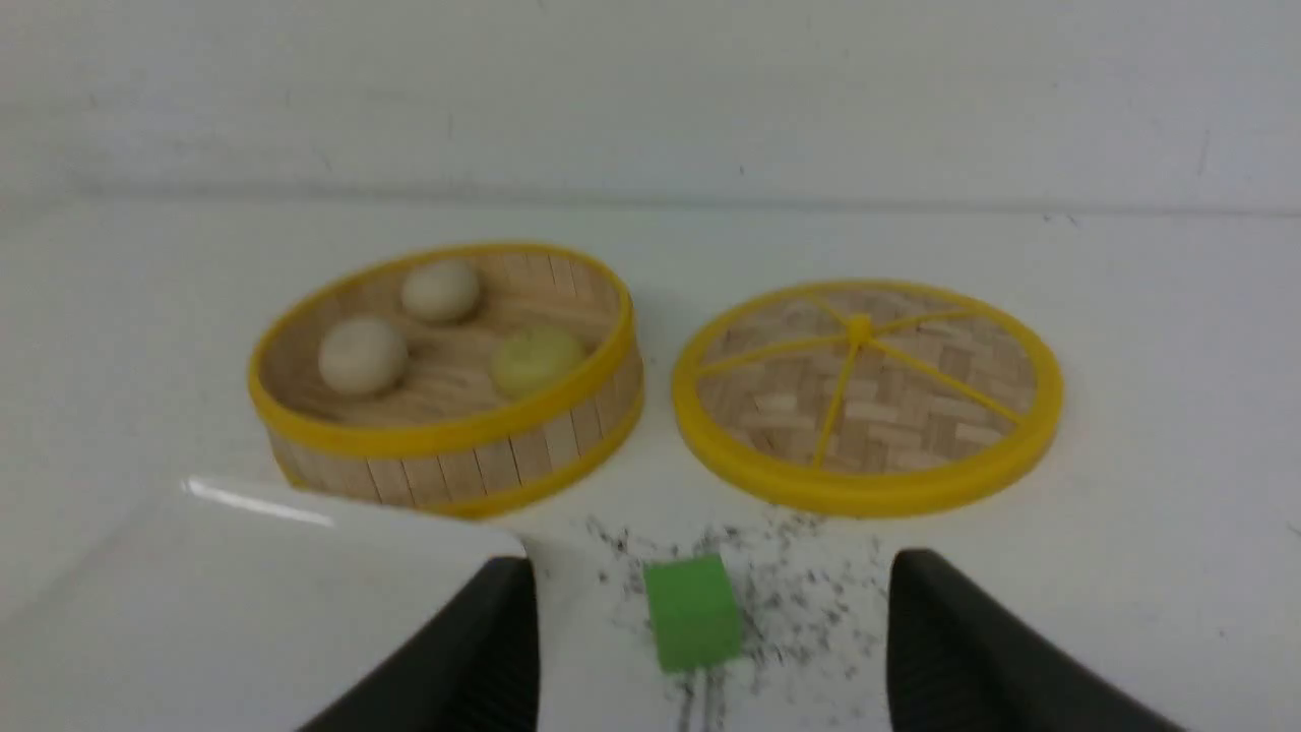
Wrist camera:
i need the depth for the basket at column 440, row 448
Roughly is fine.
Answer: About 18 inches.
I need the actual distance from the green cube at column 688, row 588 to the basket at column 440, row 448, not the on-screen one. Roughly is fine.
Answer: Around 6 inches, point to point.
